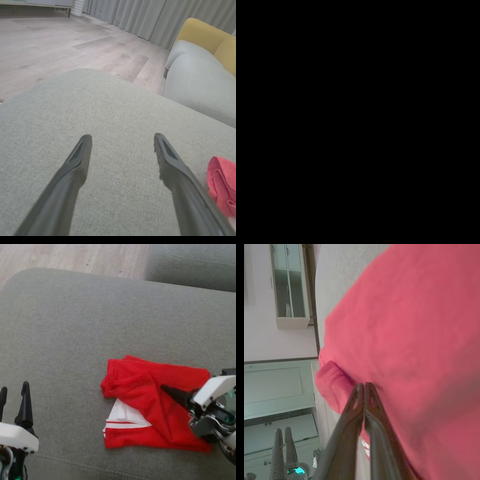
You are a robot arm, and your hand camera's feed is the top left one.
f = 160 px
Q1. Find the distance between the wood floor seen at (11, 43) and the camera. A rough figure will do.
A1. 128 centimetres.

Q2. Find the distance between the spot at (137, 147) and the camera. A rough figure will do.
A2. 26 centimetres.

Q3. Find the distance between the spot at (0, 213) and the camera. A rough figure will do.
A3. 15 centimetres.

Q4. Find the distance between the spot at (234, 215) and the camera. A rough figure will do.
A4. 18 centimetres.

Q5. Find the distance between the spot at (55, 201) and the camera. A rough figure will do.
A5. 6 centimetres.

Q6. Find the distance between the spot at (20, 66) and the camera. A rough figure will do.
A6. 106 centimetres.

